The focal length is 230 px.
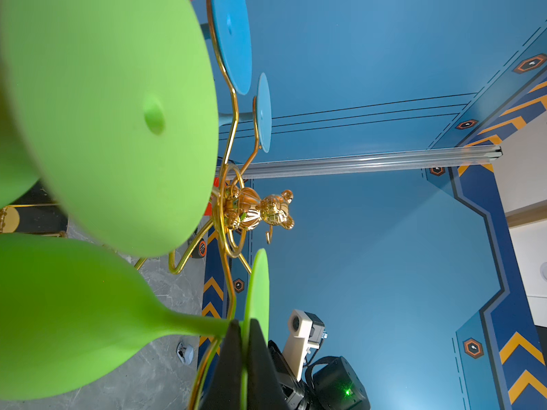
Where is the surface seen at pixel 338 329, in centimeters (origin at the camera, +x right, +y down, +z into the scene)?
(19.7, 36.5, 75.7)

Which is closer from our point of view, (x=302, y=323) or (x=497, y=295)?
(x=302, y=323)

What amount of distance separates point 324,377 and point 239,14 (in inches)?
18.28

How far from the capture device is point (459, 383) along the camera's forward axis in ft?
2.27

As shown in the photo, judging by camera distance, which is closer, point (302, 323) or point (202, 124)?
point (202, 124)

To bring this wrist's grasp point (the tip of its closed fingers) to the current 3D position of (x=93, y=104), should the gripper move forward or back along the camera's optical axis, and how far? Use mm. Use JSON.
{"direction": "back", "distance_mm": 54}

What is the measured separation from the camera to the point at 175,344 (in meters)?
0.59

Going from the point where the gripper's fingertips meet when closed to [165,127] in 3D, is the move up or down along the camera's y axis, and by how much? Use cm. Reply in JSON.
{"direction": "up", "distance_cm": 7.0}

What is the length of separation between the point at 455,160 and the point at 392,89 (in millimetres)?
424

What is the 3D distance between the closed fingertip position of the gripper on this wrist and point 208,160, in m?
0.07

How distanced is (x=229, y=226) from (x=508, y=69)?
68.5cm

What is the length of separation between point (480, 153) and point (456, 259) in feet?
1.06

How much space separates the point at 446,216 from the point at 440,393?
46.4 cm

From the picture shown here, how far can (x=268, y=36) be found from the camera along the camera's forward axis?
0.43 m

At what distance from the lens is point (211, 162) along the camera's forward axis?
0.300 feet

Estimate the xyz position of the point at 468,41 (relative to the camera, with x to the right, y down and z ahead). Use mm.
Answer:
(352, -281, 467)

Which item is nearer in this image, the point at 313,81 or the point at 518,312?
the point at 313,81

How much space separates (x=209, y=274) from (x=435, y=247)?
754 millimetres

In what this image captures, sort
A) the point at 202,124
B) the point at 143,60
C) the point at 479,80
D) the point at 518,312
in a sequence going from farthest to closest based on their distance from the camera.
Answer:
the point at 518,312
the point at 479,80
the point at 202,124
the point at 143,60

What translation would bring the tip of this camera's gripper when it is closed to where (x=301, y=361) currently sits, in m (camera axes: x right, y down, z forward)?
(0.052, 0.174, 0.268)

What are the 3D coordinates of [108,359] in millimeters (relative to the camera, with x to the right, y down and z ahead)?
(-80, 70, 103)

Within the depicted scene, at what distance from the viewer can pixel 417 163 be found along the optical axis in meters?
0.84

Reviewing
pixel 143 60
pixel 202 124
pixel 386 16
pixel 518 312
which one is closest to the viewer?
pixel 143 60

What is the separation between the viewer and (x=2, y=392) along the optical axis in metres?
0.09

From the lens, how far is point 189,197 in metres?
0.08

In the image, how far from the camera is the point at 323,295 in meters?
0.79

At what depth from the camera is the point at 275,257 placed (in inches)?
33.05
